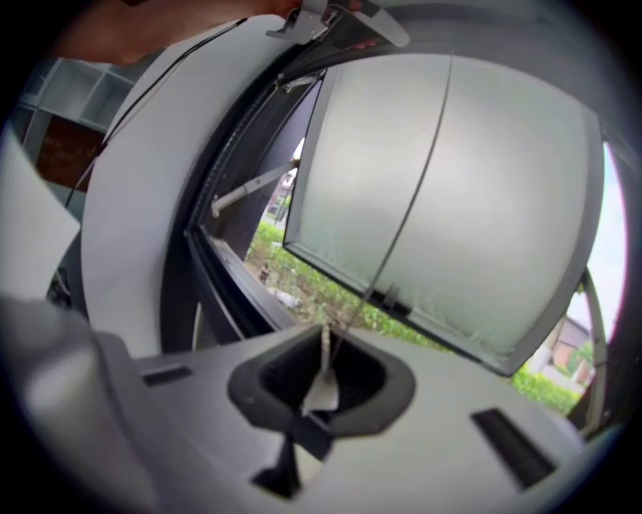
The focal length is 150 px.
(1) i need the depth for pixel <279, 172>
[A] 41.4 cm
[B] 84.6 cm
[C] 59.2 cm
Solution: [A] 41.4 cm
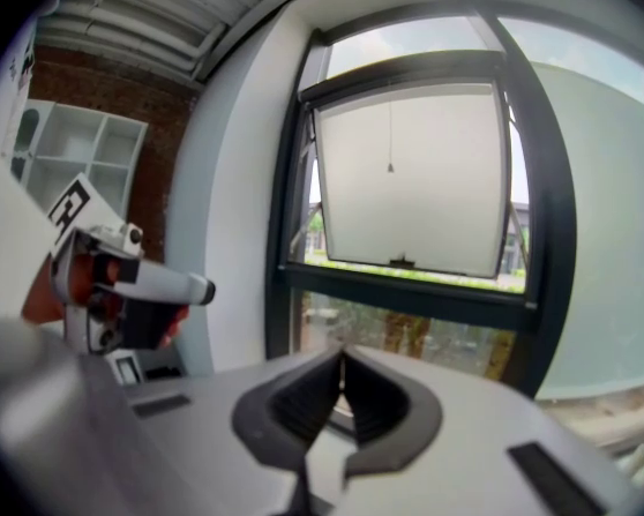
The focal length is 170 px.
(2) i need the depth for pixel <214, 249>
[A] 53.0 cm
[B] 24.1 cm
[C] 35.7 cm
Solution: [A] 53.0 cm
